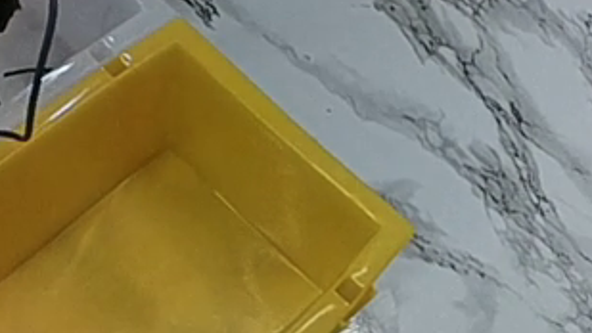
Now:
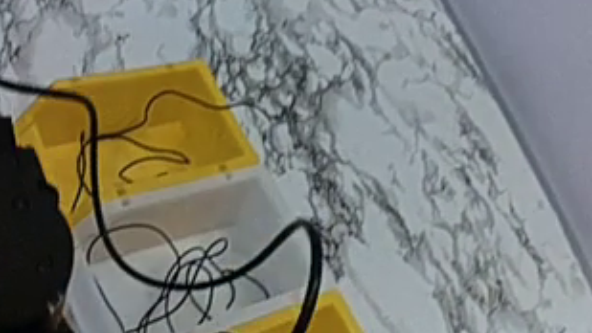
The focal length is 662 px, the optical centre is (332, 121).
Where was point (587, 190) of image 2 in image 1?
out of view
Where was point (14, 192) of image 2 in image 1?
moved
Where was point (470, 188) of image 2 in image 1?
out of view
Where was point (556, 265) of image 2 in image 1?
out of view
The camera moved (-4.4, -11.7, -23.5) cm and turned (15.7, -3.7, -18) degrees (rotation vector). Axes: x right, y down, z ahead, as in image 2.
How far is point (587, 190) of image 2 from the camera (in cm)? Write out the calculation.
In image 1: out of view, so can't triangulate
Depth by eye ≈ 76.5 cm
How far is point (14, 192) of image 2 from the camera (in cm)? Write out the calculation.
In image 1: it moved, so can't triangulate
Depth by eye ≈ 22.8 cm
